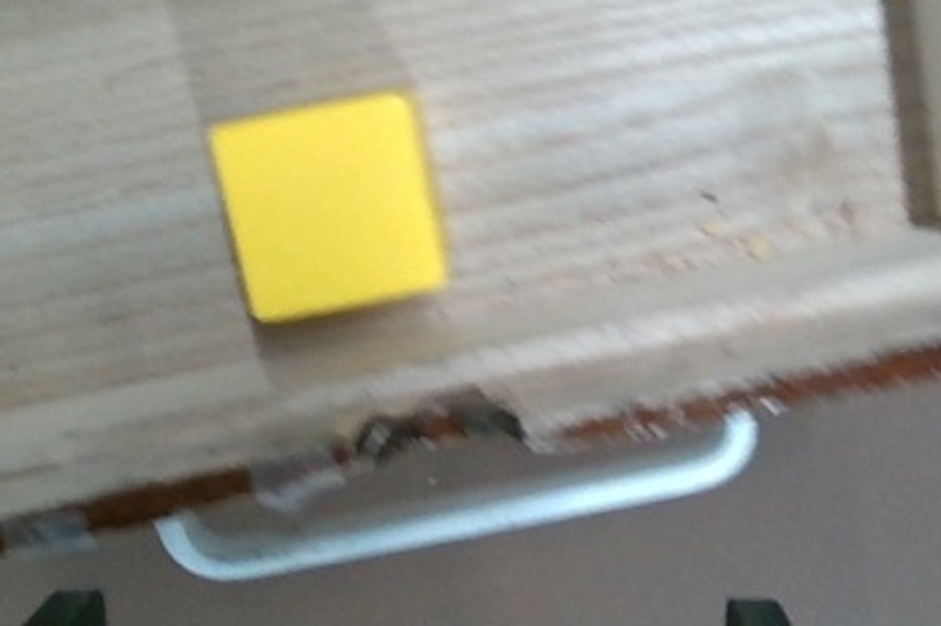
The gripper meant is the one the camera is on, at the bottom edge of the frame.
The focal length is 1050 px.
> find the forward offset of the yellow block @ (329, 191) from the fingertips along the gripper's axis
3.9 inches.
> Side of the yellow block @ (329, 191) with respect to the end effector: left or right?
Left.
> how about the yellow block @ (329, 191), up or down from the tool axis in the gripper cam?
Up.
